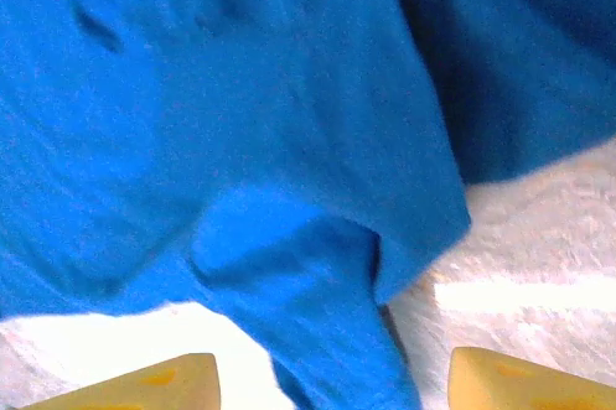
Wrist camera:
Across and up/down, how far is the blue cloth seen at (232, 102) from where the TCP is pointing? Answer in centimetres.
=> The move is 3.8 centimetres to the left and 2.2 centimetres up.
Give the along-axis distance from the fingertip plane to the blue cloth seen at (232, 102). Answer in centimetres.
=> That'd be 11.7 centimetres.
